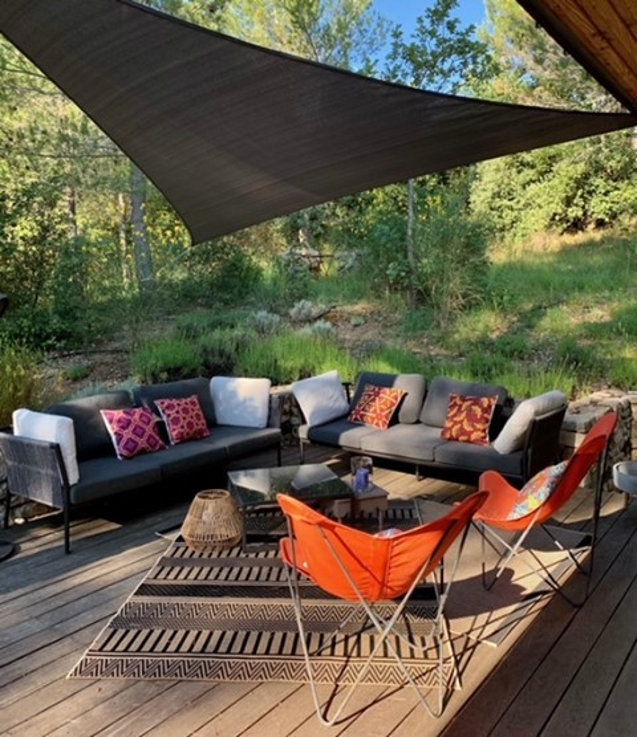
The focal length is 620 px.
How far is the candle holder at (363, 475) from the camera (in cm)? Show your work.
Endpoints: (361, 456), (362, 494)
Real size ≈ 23.7 cm
Size in the image = sqrt((362 - 361)^2 + (494 - 456)^2) = 38 px
Distance from the camera = focal length * real size / size in the image = 620 * 23.7 / 38 = 386.7 cm
